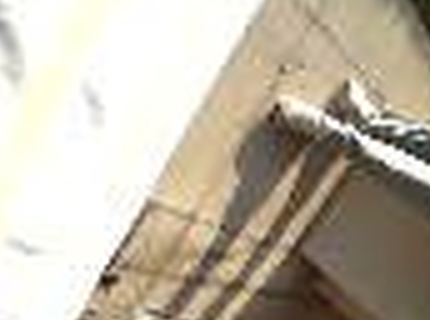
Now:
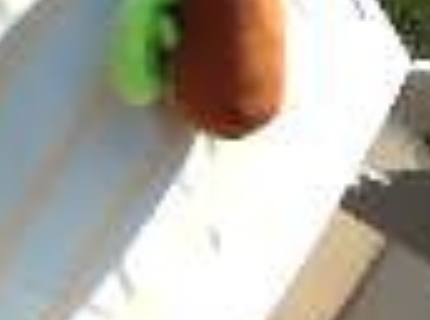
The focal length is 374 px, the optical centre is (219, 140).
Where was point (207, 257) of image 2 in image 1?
out of view
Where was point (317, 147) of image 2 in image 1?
out of view
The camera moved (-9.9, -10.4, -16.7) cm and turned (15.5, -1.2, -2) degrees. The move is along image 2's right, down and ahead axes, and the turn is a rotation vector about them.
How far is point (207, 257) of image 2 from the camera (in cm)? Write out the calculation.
In image 1: out of view, so can't triangulate
Estimated depth ≈ 34.2 cm
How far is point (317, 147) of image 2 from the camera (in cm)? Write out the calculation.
In image 1: out of view, so can't triangulate
Estimated depth ≈ 38.8 cm
